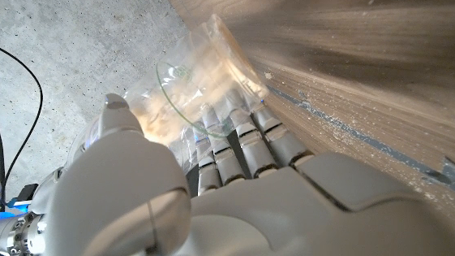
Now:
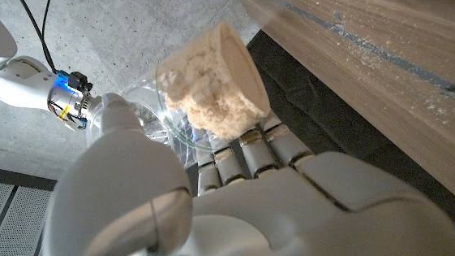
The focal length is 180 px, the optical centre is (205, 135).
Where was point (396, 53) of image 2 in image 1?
[364, 132]
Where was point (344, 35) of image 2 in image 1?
[312, 111]
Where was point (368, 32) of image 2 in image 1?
[333, 110]
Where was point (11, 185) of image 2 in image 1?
out of view
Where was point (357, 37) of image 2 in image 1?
[324, 114]
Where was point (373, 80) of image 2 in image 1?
[350, 154]
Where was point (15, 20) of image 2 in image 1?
[7, 86]
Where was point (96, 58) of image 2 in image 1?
[82, 122]
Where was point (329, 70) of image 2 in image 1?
[307, 140]
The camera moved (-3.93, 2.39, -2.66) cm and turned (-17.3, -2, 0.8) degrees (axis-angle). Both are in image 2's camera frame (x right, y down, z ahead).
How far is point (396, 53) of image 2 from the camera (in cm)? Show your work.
Match in image 1: (364, 132)
Lens distortion: small, but non-square pixels can throw off triangulation
Estimated depth ≈ 21.7 cm
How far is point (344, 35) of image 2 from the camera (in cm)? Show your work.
Match in image 1: (312, 111)
Lens distortion: small, but non-square pixels can throw off triangulation
Estimated depth ≈ 28.8 cm
